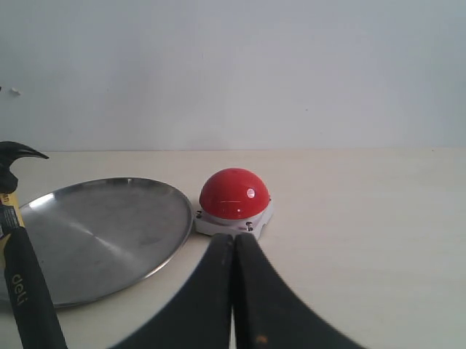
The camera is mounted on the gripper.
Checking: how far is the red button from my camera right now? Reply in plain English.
I'd say 451 millimeters.

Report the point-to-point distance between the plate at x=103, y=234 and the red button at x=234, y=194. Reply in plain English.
Close to 189 millimeters.

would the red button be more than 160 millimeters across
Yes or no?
no

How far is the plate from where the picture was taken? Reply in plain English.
The plate sits about 487 millimeters away.

